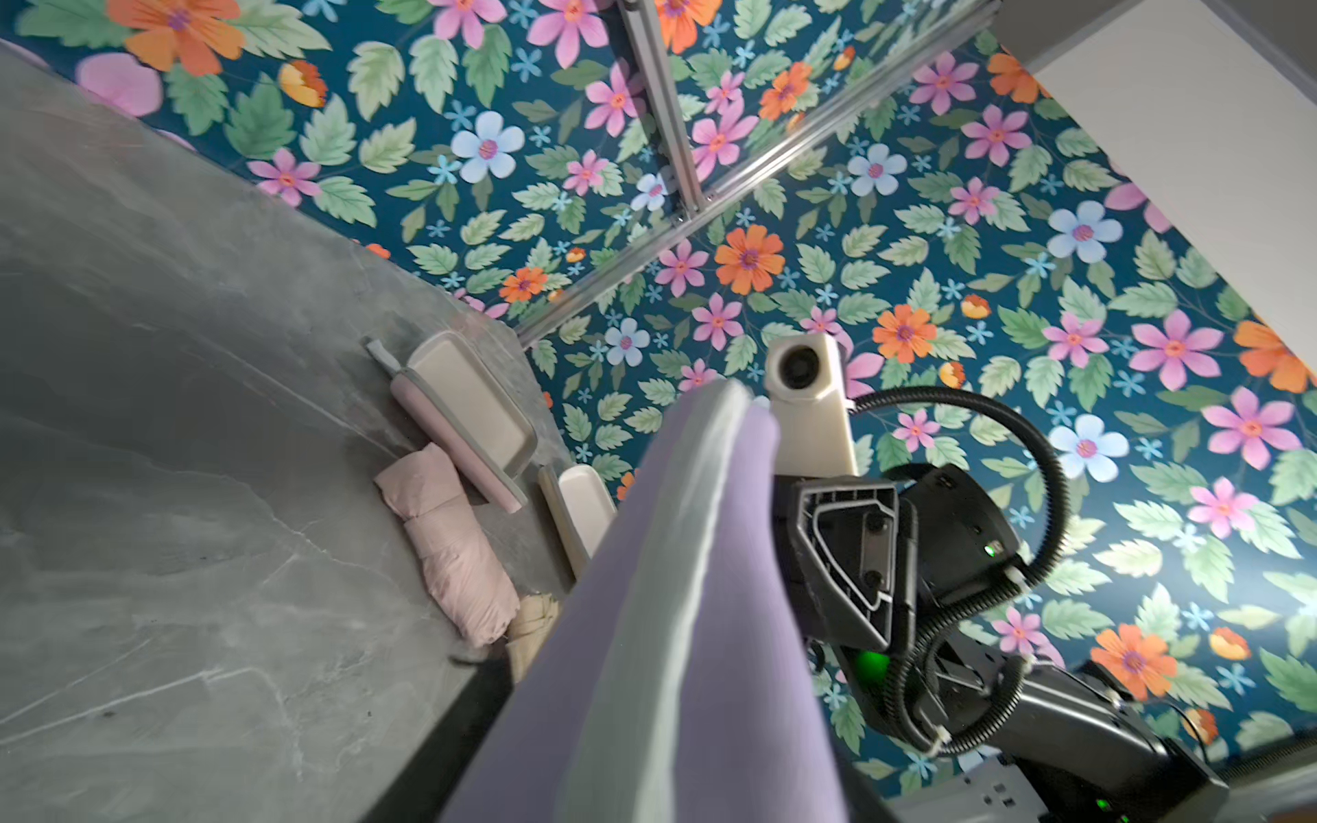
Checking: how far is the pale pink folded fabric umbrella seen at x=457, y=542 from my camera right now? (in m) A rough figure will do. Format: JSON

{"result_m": 0.38}

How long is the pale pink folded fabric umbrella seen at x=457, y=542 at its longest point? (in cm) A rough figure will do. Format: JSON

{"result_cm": 16}

